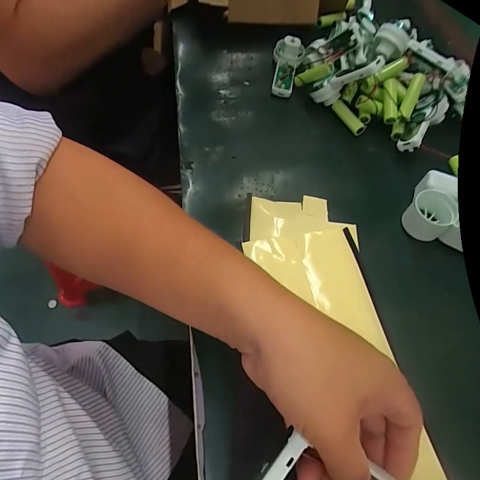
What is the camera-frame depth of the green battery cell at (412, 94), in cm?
40.4
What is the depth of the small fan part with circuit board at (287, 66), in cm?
44.8
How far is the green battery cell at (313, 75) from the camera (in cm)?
42.9
